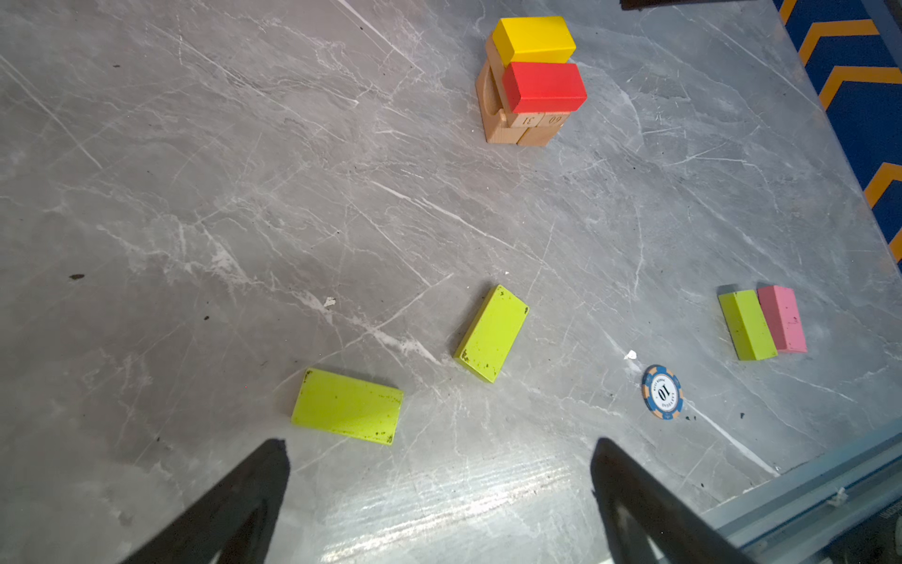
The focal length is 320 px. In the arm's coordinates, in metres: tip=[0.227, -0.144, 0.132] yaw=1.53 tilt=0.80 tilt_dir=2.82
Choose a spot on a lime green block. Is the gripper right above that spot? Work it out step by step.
Lime green block: pixel (348, 405)
Where the gripper would land: (388, 418)
Offset right in the picture ≈ -0.024 m
Offset up in the picture ≈ 0.008 m
Picture right, in the arm's axes = (cos(yaw), sin(yaw)) = (cos(1.53), sin(1.53)) = (0.041, 0.999)
Picture up, in the arm's axes = (-sin(yaw), cos(yaw)) = (-0.999, 0.041)
Move = offset right × picture right + offset up × picture up = -0.024 × (0.041, 0.999) + 0.008 × (-0.999, 0.041) = (-0.009, -0.024) m
Goal = tip + move = (0.227, -0.144) + (-0.009, -0.024) = (0.218, -0.168) m
Length of the move = √((-0.009)² + (-0.024)²) = 0.026 m
Lined up (within 0.02 m)? 0.026 ≥ 0.02, so no
